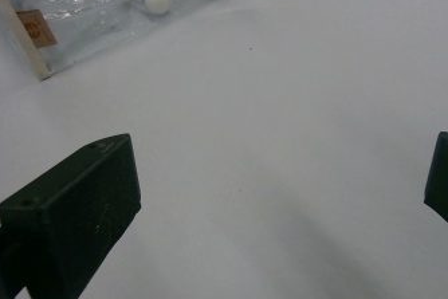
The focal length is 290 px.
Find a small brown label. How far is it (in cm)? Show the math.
Location: (36, 30)
Edges: (27, 33), (46, 22)
Apparent span = √((46 − 27)² + (33 − 22)²) = 22 px
Actual span ≈ 1.8 cm
Depth = focal length × actual span ÷ apparent span = 290 × 1.8 ÷ 22 = 23.7 cm
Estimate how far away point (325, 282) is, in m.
0.142
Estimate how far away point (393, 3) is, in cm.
28.5
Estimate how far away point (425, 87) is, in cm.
21.2
